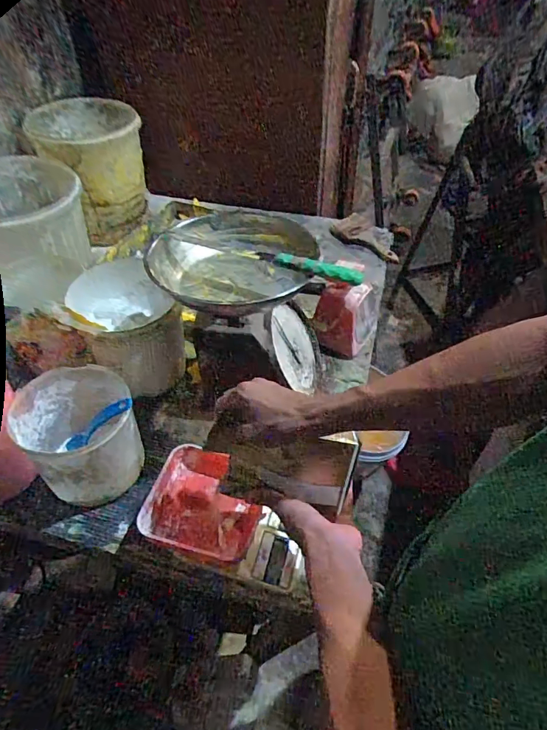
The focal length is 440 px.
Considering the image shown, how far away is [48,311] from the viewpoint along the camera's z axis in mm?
682

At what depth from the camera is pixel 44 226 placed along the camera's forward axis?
2.733 feet

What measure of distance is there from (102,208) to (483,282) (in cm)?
145.9

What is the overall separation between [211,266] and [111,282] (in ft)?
0.794

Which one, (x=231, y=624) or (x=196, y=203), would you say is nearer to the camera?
(x=231, y=624)

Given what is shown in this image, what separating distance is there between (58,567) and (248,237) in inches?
22.97

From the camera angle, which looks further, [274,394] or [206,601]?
[206,601]

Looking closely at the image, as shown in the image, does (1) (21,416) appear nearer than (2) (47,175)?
Yes

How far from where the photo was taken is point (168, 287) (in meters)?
0.604

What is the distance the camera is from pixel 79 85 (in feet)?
3.425

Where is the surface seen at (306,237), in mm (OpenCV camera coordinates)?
(52, -203, 700)

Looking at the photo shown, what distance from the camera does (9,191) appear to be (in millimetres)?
962

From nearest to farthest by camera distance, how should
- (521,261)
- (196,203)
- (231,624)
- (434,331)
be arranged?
1. (231,624)
2. (196,203)
3. (521,261)
4. (434,331)

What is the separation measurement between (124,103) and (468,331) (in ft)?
4.926

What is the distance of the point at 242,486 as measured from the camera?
529 mm

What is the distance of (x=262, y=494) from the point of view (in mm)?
523

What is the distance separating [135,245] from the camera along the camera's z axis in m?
1.093

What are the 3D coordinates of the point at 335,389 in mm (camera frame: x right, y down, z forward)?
(117, 47, 835)

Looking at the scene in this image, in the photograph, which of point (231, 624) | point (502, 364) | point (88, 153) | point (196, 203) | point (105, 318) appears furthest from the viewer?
point (196, 203)

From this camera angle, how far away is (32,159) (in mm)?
960

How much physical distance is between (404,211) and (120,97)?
5.078 ft

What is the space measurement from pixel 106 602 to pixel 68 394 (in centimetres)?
32.8

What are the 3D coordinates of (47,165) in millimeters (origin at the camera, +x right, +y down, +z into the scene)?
(-498, -439, 964)
